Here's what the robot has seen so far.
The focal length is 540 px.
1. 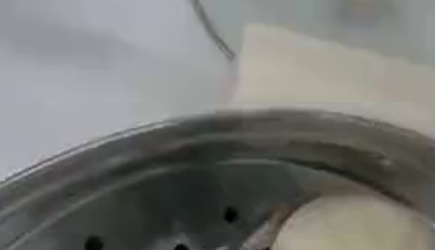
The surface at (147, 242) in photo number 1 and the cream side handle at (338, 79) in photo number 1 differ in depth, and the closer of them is the cream side handle at (338, 79) in photo number 1.
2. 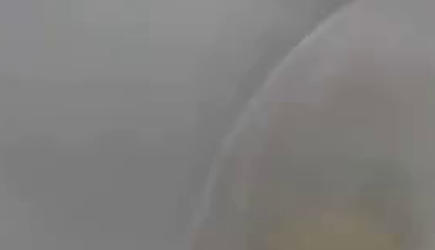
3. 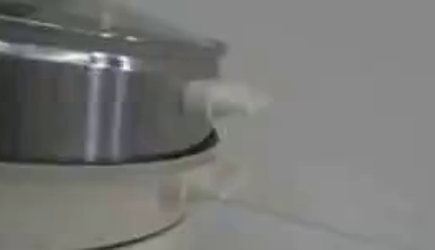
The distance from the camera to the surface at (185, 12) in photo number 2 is 9.7 in.
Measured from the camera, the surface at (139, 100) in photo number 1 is 14.8 in away.
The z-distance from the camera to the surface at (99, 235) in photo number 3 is 13.6 in.
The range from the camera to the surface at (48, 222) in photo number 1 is 8.0 in.
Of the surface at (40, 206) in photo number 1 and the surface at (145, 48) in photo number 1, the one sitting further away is the surface at (145, 48) in photo number 1.
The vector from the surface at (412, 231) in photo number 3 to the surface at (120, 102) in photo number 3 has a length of 17.7 in.
